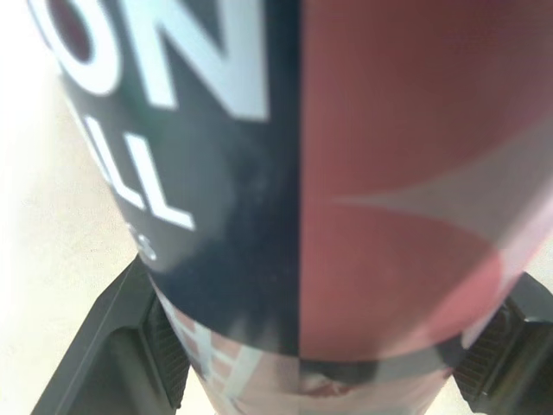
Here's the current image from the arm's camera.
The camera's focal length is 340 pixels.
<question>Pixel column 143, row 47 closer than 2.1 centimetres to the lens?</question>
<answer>No.</answer>
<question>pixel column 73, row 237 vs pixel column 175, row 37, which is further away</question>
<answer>Pixel column 73, row 237.</answer>
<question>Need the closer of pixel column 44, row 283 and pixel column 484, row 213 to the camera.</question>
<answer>Pixel column 484, row 213.</answer>
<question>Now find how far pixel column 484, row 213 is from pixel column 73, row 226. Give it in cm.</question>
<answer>13.5 centimetres.</answer>
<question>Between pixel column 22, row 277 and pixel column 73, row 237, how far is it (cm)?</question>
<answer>2.3 centimetres.</answer>
